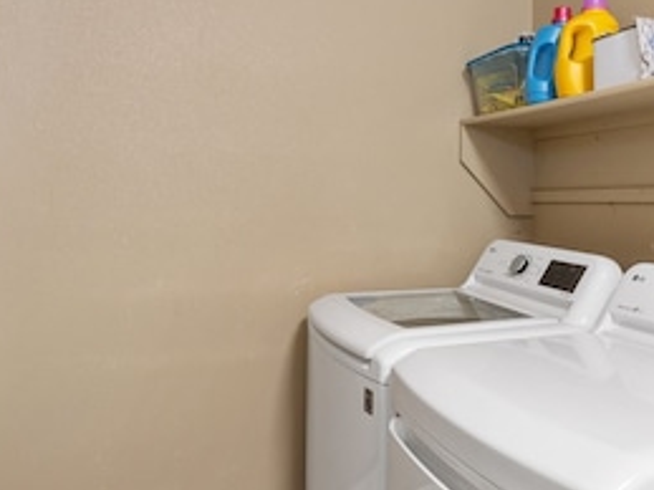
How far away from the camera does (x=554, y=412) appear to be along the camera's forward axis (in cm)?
90

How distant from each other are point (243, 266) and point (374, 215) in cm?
43

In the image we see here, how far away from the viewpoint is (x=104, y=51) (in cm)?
199

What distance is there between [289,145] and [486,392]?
1.28m

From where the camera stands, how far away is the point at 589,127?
195 centimetres

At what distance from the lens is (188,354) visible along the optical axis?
6.92 feet

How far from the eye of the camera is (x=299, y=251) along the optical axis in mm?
2154

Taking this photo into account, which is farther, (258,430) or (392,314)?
(258,430)

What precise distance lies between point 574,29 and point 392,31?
2.29ft

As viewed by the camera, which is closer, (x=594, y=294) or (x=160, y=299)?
(x=594, y=294)

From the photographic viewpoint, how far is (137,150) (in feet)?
6.67

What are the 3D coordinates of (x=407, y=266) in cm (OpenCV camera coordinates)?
(29, 7, 223)

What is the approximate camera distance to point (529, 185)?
2.33m

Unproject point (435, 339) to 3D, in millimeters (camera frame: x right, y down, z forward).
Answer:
(230, 191, 1358)

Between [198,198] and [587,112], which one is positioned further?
[198,198]

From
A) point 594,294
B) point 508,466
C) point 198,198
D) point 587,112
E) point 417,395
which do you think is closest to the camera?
point 508,466

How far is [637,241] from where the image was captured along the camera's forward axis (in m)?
1.75

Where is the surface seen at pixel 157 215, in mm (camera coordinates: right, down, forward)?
(-439, -88, 2061)

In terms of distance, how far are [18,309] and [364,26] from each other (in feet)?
4.08

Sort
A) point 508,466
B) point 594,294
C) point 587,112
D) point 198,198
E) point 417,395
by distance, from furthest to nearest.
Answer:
point 198,198 > point 587,112 > point 594,294 > point 417,395 > point 508,466

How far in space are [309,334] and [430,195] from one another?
2.07ft

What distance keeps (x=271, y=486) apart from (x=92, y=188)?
39.8 inches

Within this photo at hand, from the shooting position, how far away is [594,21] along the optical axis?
1606 millimetres
